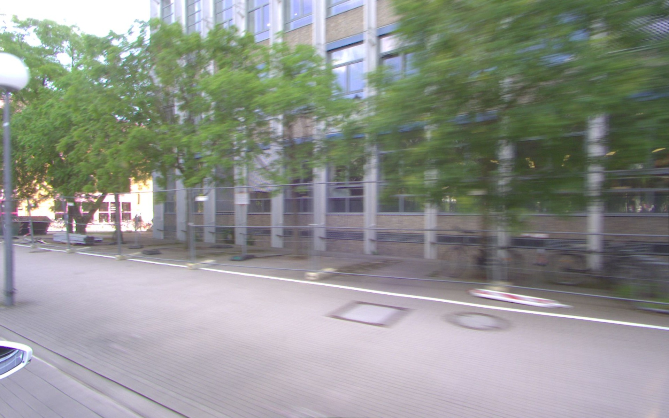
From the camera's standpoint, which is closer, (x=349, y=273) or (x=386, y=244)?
(x=349, y=273)

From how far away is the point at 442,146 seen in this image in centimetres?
509

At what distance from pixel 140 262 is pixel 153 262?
43 cm

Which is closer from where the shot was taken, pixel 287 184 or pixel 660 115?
pixel 660 115

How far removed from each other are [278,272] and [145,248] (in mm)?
7612

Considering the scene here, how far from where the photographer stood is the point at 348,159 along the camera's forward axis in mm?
6820

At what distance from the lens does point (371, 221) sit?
1527 centimetres

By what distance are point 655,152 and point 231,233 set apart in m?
18.7

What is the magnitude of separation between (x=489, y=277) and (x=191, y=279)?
649 cm

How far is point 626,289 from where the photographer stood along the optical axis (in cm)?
556

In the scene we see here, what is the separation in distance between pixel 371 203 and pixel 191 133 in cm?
786

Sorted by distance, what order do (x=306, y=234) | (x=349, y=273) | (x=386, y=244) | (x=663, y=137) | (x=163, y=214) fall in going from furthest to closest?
1. (x=163, y=214)
2. (x=306, y=234)
3. (x=386, y=244)
4. (x=349, y=273)
5. (x=663, y=137)

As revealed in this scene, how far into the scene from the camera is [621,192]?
434 inches

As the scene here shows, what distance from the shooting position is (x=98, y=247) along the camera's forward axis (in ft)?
43.3

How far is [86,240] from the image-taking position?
47.6ft

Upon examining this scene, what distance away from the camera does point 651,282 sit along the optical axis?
6109 millimetres

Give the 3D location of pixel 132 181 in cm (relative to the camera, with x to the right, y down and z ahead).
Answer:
(-638, -103, 1077)

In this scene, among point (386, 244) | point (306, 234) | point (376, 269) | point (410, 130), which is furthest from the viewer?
point (306, 234)

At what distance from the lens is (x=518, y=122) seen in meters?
4.89

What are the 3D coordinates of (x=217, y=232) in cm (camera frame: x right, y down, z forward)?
(-722, 99, 2100)

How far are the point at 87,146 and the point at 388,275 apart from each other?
10510 millimetres

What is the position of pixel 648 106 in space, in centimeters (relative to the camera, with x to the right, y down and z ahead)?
(430, -143, 470)
